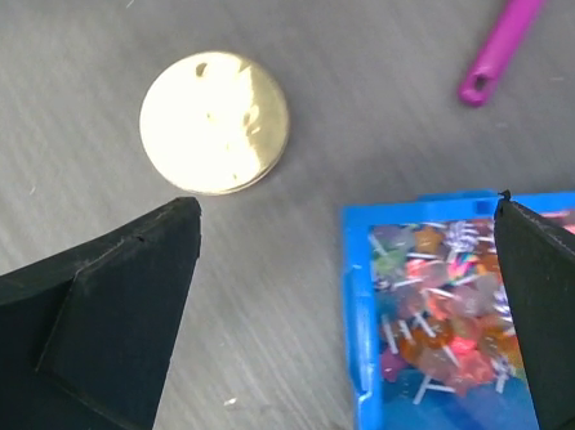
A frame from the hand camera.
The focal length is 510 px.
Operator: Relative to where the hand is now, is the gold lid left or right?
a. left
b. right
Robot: a
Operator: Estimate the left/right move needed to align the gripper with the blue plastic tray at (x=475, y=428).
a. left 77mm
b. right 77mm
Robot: b
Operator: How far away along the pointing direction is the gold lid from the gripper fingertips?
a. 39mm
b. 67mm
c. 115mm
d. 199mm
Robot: c
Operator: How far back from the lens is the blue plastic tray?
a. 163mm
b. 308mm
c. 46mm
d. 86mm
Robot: b
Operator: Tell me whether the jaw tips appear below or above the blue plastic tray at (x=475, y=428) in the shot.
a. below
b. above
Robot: b
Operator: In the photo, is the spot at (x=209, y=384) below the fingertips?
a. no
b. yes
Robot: b
